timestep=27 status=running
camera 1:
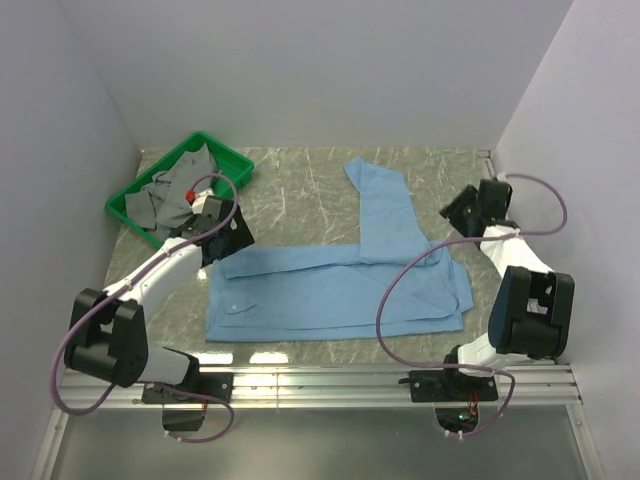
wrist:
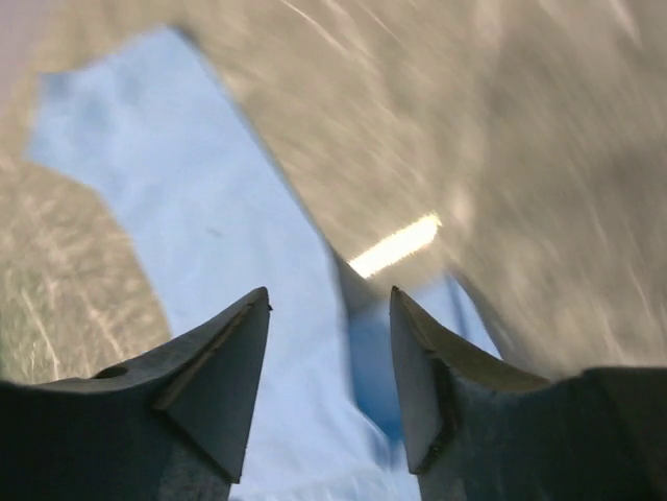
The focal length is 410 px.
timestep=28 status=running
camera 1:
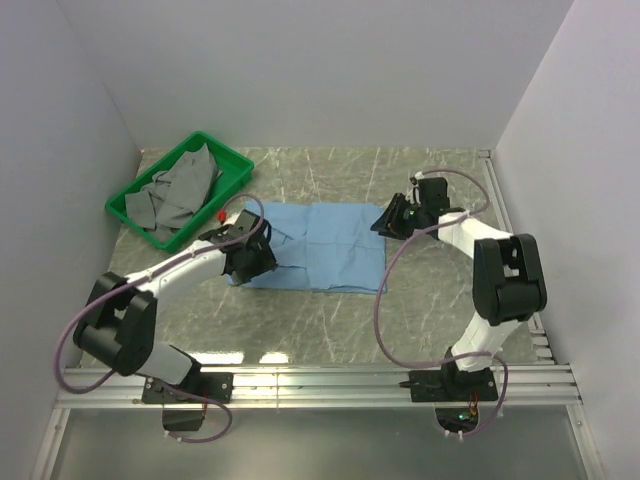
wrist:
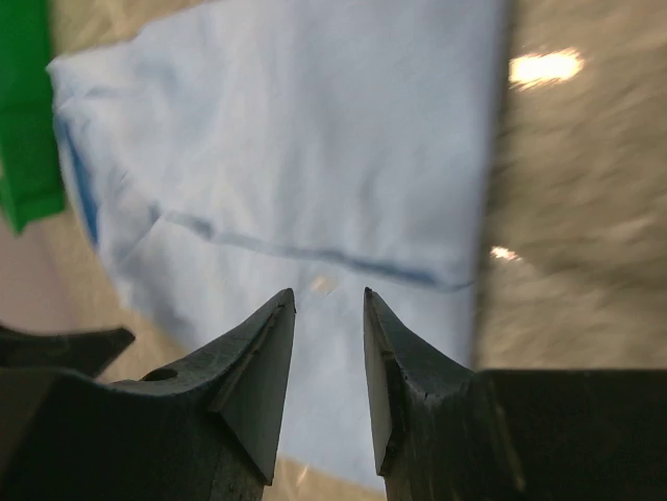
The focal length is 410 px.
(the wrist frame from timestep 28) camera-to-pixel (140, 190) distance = 14in
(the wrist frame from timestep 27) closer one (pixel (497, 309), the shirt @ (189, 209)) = pixel (497, 309)
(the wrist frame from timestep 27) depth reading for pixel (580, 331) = 8in
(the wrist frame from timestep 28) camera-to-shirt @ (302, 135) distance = 8in
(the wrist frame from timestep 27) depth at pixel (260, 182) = 11in
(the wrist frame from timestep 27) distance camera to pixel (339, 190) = 10in
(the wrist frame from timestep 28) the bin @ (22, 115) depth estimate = 17in
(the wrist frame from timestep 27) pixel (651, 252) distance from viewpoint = 7in
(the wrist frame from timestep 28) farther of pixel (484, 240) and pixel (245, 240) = pixel (245, 240)
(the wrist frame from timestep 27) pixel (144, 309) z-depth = 14in
